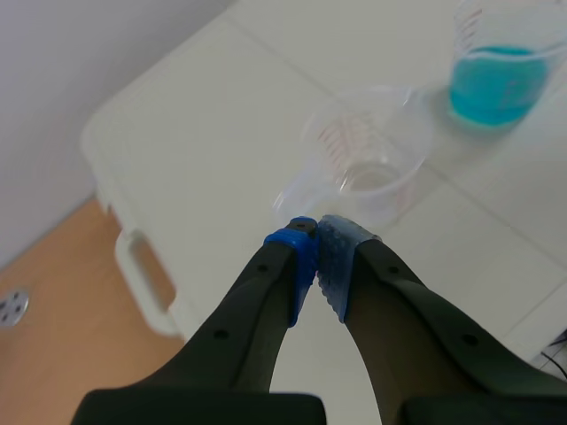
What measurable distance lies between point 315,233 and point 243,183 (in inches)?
10.18

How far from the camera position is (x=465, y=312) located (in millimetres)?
260

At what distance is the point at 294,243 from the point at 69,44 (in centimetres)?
62.2

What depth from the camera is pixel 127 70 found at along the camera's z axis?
617 mm

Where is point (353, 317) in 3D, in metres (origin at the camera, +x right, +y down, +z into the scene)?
(0.020, 0.028, 0.101)

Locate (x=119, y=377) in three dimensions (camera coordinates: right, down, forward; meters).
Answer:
(-0.270, 0.256, 0.557)

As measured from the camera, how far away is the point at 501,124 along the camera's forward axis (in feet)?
1.029

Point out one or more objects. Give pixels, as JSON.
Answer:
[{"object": "empty beaker", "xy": [368, 163]}]

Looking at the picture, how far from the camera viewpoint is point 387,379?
3.20 inches

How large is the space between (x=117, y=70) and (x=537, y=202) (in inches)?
25.49

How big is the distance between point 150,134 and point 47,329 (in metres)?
0.446

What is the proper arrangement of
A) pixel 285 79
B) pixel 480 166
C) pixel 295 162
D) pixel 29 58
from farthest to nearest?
pixel 29 58 → pixel 285 79 → pixel 295 162 → pixel 480 166

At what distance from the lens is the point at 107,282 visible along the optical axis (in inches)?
25.17

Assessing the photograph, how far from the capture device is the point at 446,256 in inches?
11.05

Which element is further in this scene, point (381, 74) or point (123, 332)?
point (123, 332)

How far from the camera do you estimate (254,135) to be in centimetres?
39.0

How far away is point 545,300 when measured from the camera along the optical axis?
0.819 feet

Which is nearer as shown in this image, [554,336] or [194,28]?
[554,336]
